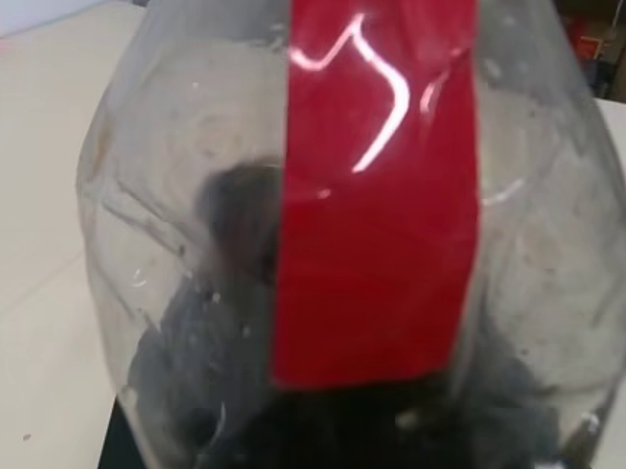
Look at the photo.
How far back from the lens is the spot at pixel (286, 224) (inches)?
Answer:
2.4 inches
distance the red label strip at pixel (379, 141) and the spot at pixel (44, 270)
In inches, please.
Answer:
13.4 inches
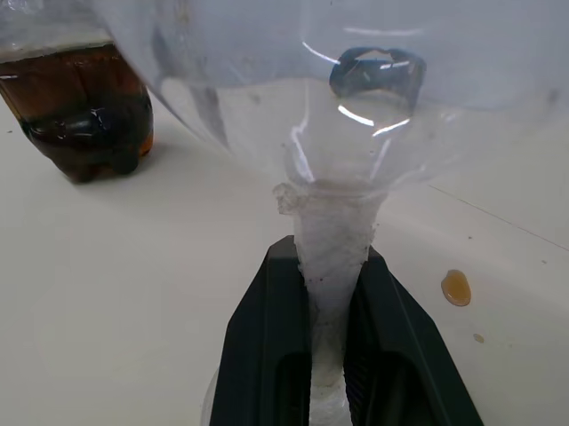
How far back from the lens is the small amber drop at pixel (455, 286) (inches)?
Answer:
6.1 inches
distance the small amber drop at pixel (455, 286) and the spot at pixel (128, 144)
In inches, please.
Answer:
7.3 inches
